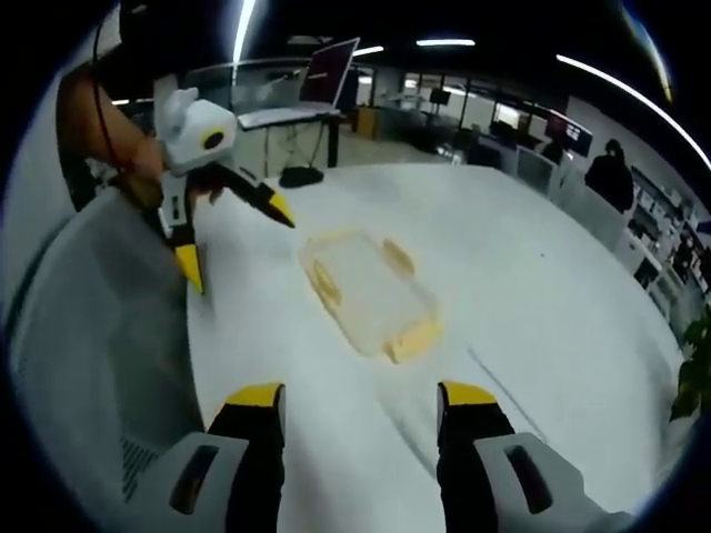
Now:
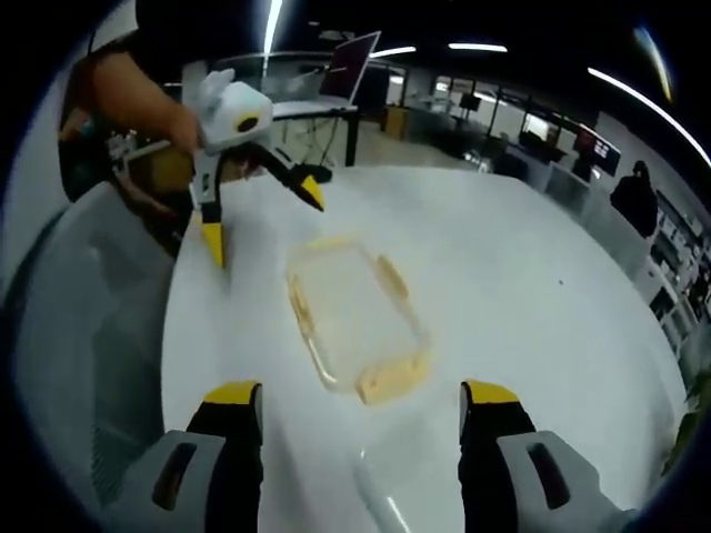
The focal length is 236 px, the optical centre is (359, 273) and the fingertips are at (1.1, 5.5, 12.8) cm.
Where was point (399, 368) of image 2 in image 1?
[419, 330]
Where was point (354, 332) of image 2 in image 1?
[374, 305]
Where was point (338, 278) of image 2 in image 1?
[351, 261]
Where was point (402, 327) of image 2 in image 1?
[414, 298]
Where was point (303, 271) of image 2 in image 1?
[319, 259]
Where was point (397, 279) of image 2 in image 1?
[404, 258]
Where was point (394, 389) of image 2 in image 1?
[417, 347]
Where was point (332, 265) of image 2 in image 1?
[343, 252]
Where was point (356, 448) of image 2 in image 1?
[393, 402]
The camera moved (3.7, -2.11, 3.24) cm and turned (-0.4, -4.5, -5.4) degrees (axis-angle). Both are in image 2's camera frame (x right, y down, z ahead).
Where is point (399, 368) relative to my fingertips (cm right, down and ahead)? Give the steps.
Match in image 1: (419, 330)
Lens distortion: small
With the camera's turn undone = (419, 330) rotated by (0.4, 4.5, 5.4) degrees = (433, 336)
Parallax in x = 433 - 399 = 34 px
Pixels from centre = 433 - 359 = 74 px
Depth = (focal length * move right - pixels from centre * move ahead) / parallax = (236 * 3.7 - 74 * 3.24) / 34 = (873.2 - 239.76) / 34 = 633.44 / 34 = 18.6 cm
Right of the camera: about 3.4 cm
Down from the camera: about 8.0 cm
Offset = (right, down, depth) - fingertips = (3.4, 8.0, 18.6) - (1.1, 5.5, 12.8) = (2.3, 2.5, 5.8) cm
Between the fingers? no
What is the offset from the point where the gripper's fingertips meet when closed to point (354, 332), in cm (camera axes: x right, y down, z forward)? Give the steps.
Match in image 1: (374, 305)
Lens distortion: small
With the camera's turn undone = (374, 305) rotated by (0.4, 4.5, 5.4) degrees = (390, 306)
Parallax in x = 390 - 354 = 36 px
Pixels from centre = 390 - 359 = 31 px
Depth = (focal length * move right - pixels from centre * move ahead) / parallax = (236 * 3.7 - 31 * 3.24) / 36 = (873.2 - 100.44) / 36 = 772.76 / 36 = 21.5 cm
Right of the camera: about -0.4 cm
Down from the camera: about 5.6 cm
Offset = (right, down, depth) - fingertips = (-0.4, 5.6, 21.5) - (1.1, 5.5, 12.8) = (-1.5, 0.1, 8.7) cm
Between the fingers? no
